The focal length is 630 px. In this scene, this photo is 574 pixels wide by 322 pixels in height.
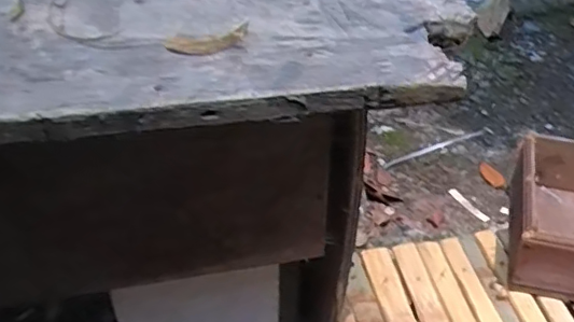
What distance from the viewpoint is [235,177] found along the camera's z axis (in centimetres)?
49.6

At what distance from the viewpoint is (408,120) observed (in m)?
1.65

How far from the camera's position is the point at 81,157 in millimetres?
411

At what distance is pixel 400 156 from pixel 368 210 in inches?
9.72

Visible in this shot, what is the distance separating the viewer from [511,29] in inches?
82.61

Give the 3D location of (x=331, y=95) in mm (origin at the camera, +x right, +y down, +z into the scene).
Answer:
(26, -38, 368)

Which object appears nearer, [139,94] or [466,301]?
[139,94]

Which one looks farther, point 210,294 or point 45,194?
point 210,294

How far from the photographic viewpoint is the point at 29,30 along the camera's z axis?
1.390 ft

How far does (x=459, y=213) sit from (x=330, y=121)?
0.99m

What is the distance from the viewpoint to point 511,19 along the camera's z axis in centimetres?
212.4

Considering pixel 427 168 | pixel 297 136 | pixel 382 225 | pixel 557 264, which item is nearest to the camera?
pixel 297 136

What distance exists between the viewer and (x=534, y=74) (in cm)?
183.8

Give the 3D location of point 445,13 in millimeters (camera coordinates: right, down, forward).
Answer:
(113, -106, 444)

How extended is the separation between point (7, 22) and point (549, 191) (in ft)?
2.47

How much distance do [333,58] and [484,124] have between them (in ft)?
4.43

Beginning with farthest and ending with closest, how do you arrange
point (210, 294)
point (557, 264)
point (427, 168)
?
point (427, 168) > point (557, 264) > point (210, 294)

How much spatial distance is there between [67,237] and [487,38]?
1.81m

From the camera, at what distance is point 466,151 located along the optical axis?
1566mm

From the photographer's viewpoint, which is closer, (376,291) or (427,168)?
(376,291)

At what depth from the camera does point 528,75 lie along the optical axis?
6.050 ft

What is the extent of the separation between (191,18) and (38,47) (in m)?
0.09

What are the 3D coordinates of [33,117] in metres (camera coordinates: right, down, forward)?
(-0.124, -0.021, 0.348)
